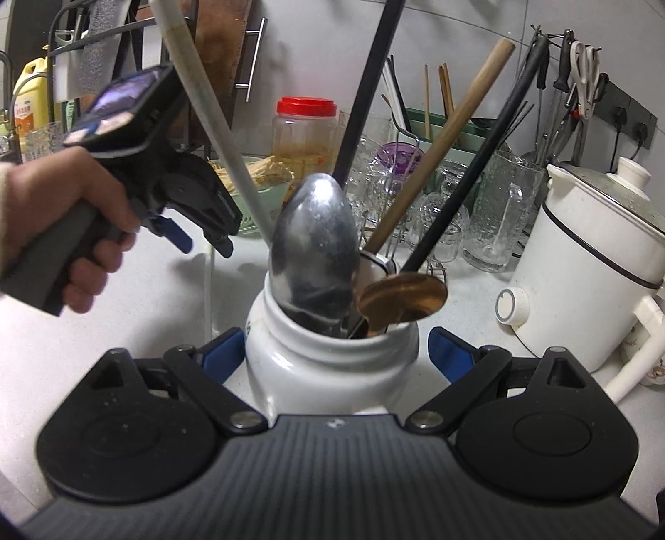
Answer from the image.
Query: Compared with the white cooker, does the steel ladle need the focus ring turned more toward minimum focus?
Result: Yes
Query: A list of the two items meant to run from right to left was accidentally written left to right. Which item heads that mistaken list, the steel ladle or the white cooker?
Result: The steel ladle
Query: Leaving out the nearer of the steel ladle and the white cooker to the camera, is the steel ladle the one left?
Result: No
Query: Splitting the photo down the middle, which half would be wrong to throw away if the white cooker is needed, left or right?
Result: Right
